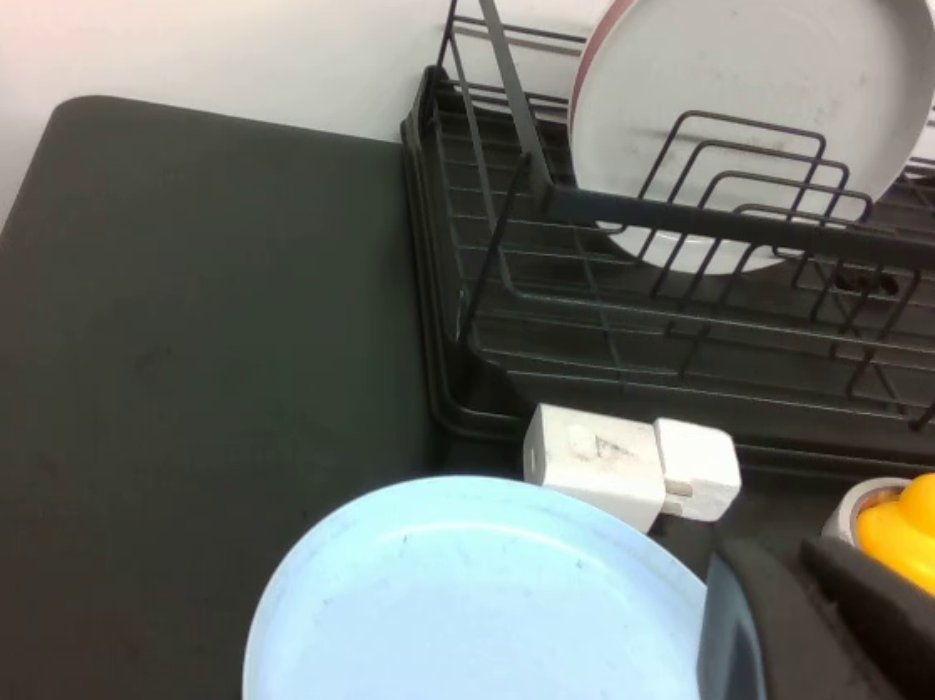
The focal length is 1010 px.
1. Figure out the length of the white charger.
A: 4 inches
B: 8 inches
A
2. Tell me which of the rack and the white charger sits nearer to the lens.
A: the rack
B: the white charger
B
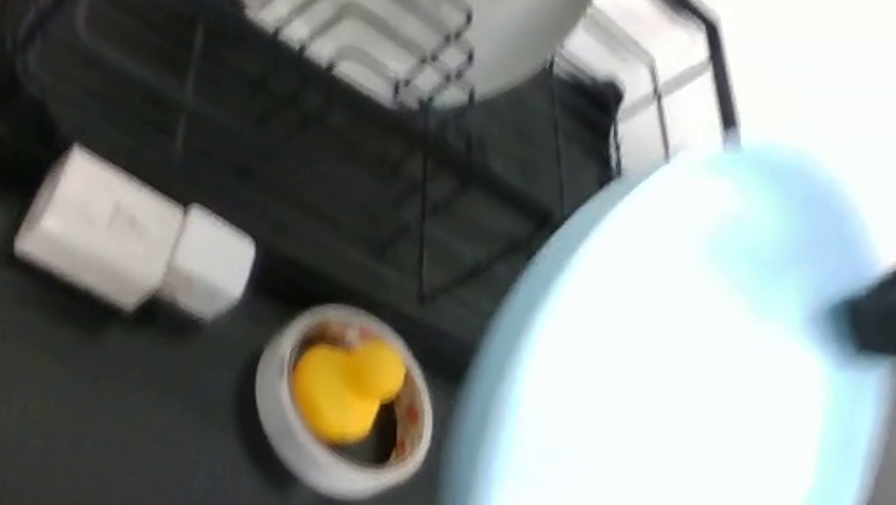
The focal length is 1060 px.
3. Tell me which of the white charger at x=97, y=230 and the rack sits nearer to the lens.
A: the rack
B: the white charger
B
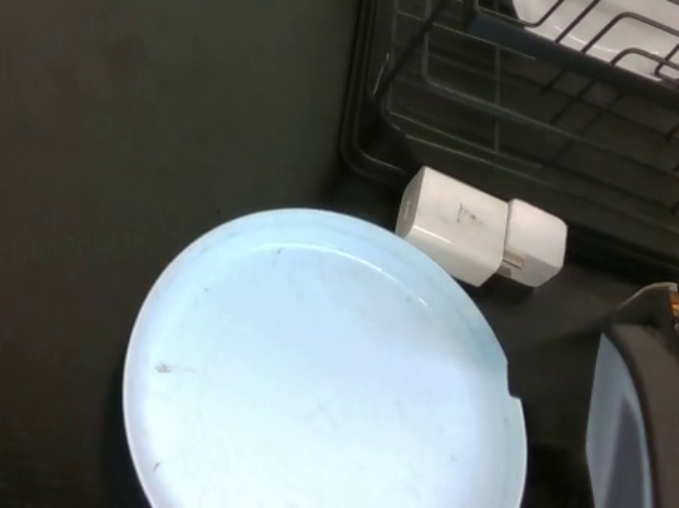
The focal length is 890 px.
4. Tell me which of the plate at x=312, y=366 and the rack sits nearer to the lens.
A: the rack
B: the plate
B
